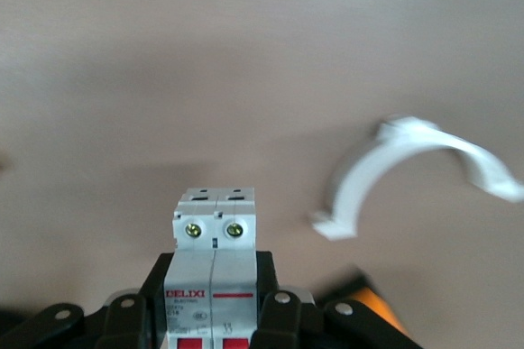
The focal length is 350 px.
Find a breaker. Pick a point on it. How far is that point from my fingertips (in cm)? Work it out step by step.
Where the fingertips would meet: at (214, 270), depth ~ 16.4 cm
Breaker: at (212, 272), depth ~ 13.8 cm
Forward = object depth - fingertip depth = 13.8 - 16.4 = -2.6 cm
Right of the fingertips ~ 0.1 cm
Down from the fingertips ~ -0.8 cm
Distance = sqrt(forward**2 + right**2 + down**2) = sqrt((-2.6)**2 + 0.1**2 + (-0.8)**2) = 2.7 cm
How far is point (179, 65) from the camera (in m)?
0.239
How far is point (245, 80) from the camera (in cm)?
24.2
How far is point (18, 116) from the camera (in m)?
0.250
